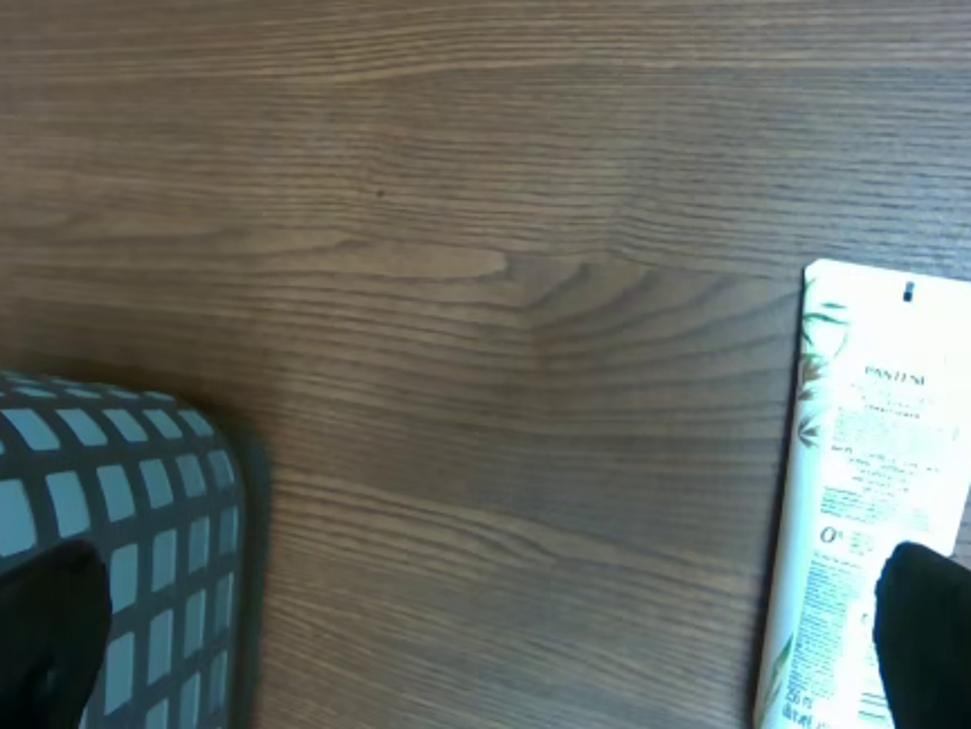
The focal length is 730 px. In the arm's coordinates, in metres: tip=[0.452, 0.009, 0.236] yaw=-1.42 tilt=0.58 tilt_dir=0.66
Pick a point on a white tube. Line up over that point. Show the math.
White tube: at (906, 343)
Where the gripper would land: (643, 427)
Offset right in the picture ≈ 0.102 m
Offset up in the picture ≈ 0.037 m
Picture right, in the arm's axes = (cos(yaw), sin(yaw)) = (cos(-1.42), sin(-1.42)) = (0.150, -0.989)
Picture up, in the arm's axes = (-sin(yaw), cos(yaw)) = (0.989, 0.150)
Move = offset right × picture right + offset up × picture up = 0.102 × (0.150, -0.989) + 0.037 × (0.989, 0.150) = (0.052, -0.095) m
Goal = tip + move = (0.452, 0.009) + (0.052, -0.095) = (0.504, -0.086) m
Length of the move = √(0.052² + (-0.095)²) = 0.108 m
Lined up already (within 0.02 m)? 0.108 ≥ 0.02, so no
